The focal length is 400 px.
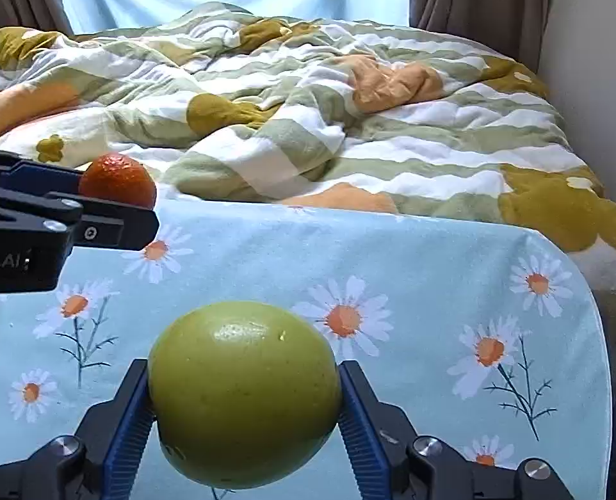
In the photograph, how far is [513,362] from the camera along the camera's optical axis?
222 millimetres

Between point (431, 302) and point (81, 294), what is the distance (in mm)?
249

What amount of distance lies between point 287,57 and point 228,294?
78.6 centimetres

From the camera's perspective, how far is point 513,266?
27.0cm

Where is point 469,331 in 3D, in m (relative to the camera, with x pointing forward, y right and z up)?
(0.237, 0.106, -0.050)

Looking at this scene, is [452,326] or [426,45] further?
[426,45]

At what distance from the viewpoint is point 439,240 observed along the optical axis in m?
0.285

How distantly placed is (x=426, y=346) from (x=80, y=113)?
0.775m

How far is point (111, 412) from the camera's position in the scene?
0.261 ft

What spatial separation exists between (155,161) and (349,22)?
0.757 meters

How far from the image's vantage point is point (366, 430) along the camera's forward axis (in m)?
0.086

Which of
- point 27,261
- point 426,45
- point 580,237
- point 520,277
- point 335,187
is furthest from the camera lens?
point 426,45

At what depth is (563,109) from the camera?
89.3 centimetres

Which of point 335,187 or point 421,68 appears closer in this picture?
point 335,187

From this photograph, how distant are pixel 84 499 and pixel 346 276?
0.730 ft

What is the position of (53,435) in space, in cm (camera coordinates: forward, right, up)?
(18.7, -15.4, -11.6)

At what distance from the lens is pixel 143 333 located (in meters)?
0.236

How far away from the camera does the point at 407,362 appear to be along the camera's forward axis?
22.5 cm

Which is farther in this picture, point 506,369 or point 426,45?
point 426,45

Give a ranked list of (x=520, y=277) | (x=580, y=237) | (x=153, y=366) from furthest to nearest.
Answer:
(x=580, y=237) > (x=520, y=277) > (x=153, y=366)

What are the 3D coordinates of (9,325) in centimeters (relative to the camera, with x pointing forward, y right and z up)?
(23.6, -22.8, -5.7)

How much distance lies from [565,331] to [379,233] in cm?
15.7

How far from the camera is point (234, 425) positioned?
87 millimetres
